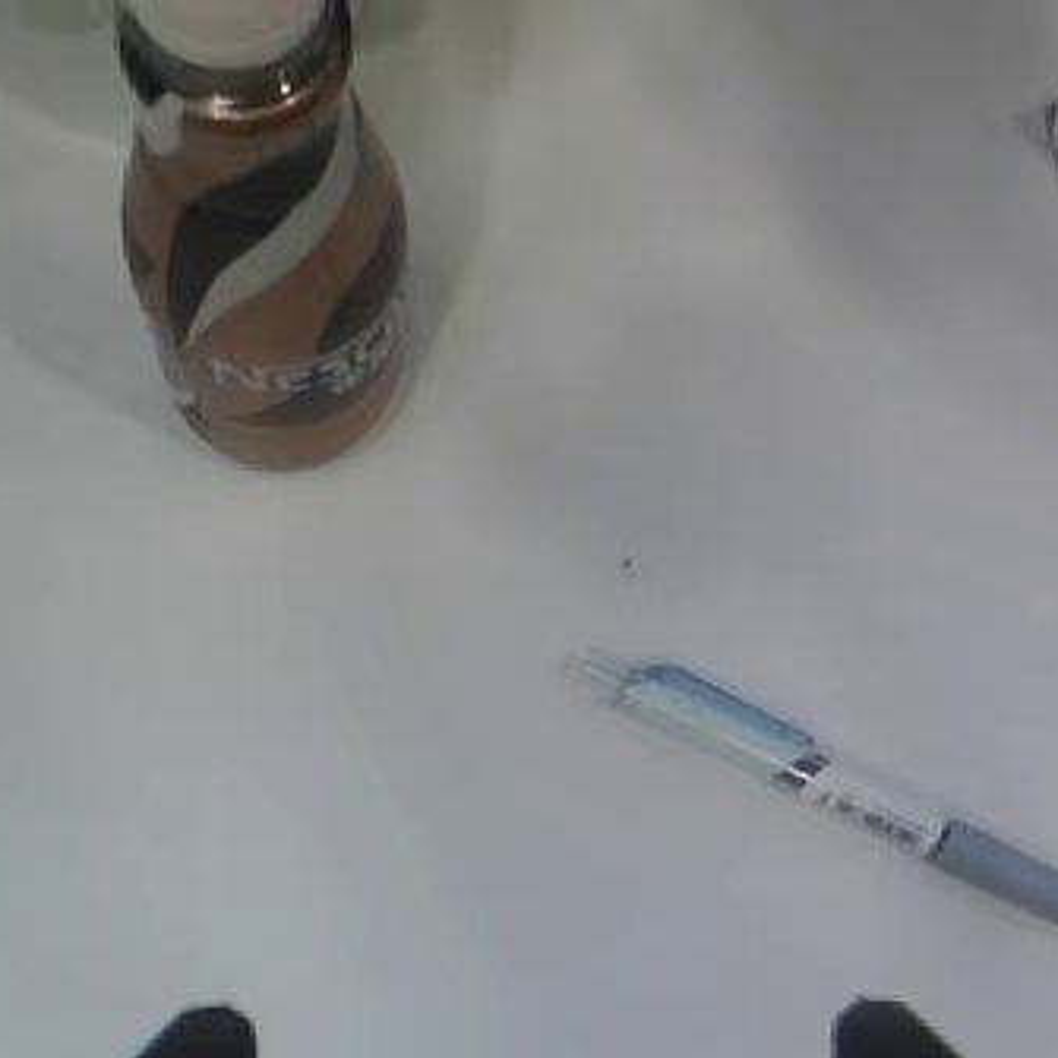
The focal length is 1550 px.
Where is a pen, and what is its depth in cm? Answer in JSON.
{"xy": [664, 696], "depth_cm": 37.5}
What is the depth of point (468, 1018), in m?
0.36
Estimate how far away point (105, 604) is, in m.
0.37
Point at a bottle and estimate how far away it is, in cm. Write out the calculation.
Position in the image: (266, 228)
Edges: (124, 236), (405, 227)
Span in the image = sqrt((405 - 124)^2 + (236 - 227)^2) = 281 px
Physical span ≈ 5.4 cm
Distance = focal length * physical span / span in the image = 1550 * 5.4 / 281 = 29.8 cm
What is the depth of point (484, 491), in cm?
38.4
